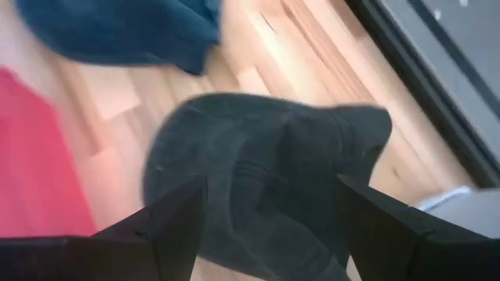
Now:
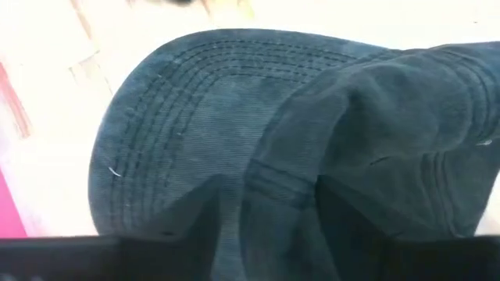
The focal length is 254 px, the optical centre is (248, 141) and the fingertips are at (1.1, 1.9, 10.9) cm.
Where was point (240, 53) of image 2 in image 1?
[233, 106]
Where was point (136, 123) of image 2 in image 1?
[173, 142]
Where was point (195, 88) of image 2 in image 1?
[209, 125]
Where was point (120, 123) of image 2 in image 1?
[164, 141]
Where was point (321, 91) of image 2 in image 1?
[272, 126]
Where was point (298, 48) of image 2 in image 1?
[261, 104]
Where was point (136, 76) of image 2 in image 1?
[174, 118]
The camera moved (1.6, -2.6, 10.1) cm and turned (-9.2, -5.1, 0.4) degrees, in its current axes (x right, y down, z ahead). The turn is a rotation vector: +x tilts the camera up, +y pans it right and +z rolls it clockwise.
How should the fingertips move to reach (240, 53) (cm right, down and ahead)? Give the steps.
In image 1: (233, 106)
Lens distortion: small, but the parallax is too slight for a reliable depth
Estimated depth ≈ 14.3 cm
Right of the camera = (x − centre x) × depth ÷ focal length = (240 − 248) × 14.3 ÷ 254 = -0.5 cm
Down from the camera = (y − centre y) × depth ÷ focal length = (53 − 141) × 14.3 ÷ 254 = -5.0 cm
From the fingertips = (right, down, depth) − fingertips = (-0.5, -5.0, 14.3) − (1.1, 1.9, 10.9) = (-1.6, -6.9, 3.4) cm
Would the fingertips close on that exact spot? no
